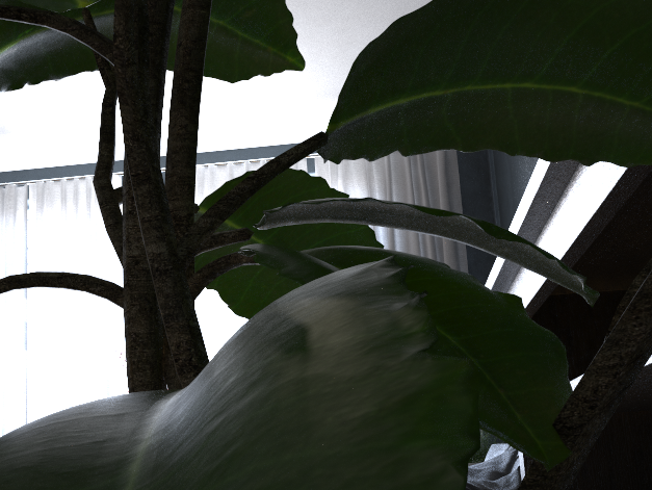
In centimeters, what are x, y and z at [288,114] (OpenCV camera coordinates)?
(-25, -85, 606)

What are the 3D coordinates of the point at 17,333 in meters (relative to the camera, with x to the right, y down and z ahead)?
(-2.09, 0.60, 6.12)

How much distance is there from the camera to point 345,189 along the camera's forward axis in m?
6.09

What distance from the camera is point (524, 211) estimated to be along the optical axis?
1.70 metres

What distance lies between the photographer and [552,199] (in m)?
1.61

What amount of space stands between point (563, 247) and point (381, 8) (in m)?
3.39

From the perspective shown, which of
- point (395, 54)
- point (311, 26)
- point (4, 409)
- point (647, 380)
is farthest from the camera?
point (4, 409)

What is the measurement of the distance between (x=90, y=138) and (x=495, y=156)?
269 centimetres

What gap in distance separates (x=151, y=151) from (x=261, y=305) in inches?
12.2

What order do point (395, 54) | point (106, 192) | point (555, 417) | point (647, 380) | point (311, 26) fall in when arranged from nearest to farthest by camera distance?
point (555, 417) < point (395, 54) < point (106, 192) < point (647, 380) < point (311, 26)

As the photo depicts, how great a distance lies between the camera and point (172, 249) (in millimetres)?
342

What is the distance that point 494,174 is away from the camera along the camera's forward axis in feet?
19.9

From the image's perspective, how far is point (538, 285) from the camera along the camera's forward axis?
191 cm

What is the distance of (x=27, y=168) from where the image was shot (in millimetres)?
6536

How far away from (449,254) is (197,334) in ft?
18.5

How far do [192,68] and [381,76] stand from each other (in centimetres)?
11

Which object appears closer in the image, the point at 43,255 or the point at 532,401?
the point at 532,401

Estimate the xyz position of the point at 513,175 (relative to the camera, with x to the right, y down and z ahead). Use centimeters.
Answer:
(104, -39, 522)

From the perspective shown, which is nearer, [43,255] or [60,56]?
[60,56]

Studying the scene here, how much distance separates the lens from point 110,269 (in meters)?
6.09

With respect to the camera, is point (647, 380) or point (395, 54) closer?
point (395, 54)

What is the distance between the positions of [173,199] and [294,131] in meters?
5.96

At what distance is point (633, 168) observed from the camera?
115 centimetres
